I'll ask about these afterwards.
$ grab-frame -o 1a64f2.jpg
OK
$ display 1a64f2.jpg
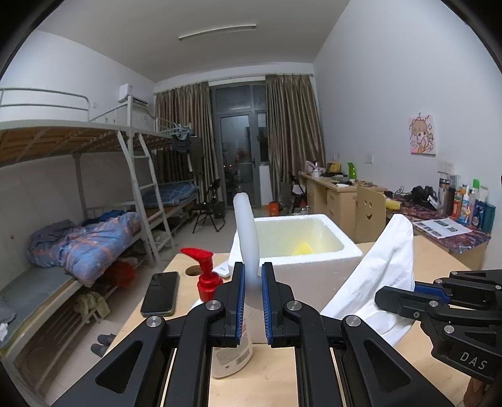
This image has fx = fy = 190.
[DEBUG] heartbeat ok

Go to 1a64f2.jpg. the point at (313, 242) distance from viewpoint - 37.6 cm
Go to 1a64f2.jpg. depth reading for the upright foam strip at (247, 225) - 13.3 cm
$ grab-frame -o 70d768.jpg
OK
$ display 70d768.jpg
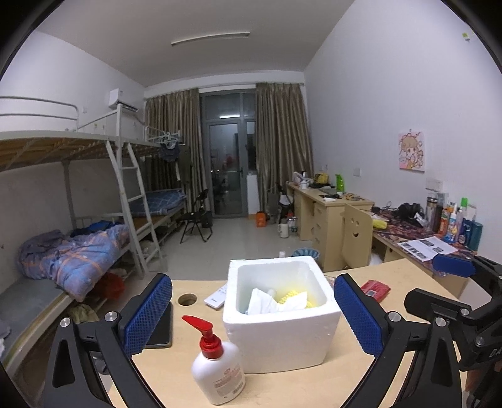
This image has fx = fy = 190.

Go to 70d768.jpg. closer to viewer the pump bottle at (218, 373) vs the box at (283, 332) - the pump bottle
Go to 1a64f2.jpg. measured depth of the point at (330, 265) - 22.0 cm
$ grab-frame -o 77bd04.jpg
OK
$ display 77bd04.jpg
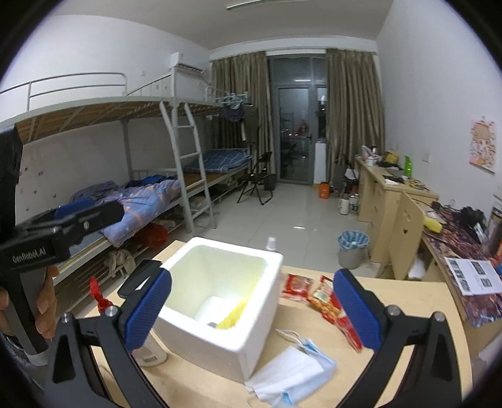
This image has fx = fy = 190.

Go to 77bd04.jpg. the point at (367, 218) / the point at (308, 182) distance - 166.2 cm
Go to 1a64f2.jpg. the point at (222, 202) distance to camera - 355.3 cm
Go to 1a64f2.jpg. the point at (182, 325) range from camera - 7.2 cm
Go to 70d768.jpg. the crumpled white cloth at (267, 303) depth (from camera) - 35.5 cm
